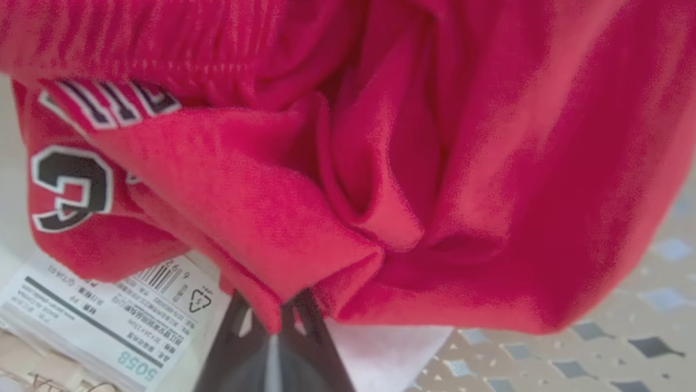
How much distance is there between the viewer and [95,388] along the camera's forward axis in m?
0.135

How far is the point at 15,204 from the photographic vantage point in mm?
122

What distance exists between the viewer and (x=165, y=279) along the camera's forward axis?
0.480ft

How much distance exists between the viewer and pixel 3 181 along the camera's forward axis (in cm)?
12.0

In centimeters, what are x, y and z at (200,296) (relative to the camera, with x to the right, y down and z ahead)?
(-5.6, 3.8, 15.3)

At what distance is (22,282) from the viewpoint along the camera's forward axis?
12.3 cm

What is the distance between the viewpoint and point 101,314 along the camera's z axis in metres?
0.137

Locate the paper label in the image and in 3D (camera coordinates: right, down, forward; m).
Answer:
(65,372), at (-0.097, 0.061, 0.130)

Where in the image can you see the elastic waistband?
(56, 25)

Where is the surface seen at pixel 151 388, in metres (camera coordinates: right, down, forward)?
(-0.072, 0.072, 0.144)

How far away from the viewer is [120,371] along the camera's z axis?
0.139 m

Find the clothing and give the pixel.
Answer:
[419, 138]

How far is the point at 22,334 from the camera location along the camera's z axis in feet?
0.402
